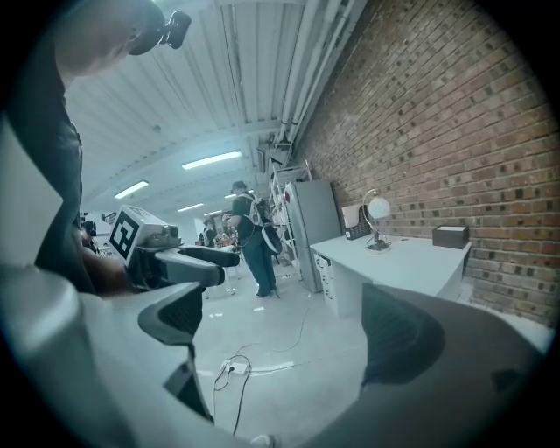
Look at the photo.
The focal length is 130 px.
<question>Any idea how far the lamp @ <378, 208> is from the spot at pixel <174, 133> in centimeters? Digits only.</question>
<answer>288</answer>
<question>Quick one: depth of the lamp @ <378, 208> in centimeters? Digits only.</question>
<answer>66</answer>
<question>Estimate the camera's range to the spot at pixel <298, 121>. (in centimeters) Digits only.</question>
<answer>166</answer>
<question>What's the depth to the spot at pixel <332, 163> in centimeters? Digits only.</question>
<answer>155</answer>
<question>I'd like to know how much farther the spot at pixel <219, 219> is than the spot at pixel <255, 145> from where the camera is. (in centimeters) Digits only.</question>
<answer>78</answer>
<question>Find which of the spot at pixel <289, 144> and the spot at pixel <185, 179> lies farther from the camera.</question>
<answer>spot at pixel <185, 179></answer>
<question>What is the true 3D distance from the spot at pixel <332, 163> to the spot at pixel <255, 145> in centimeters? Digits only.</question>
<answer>197</answer>
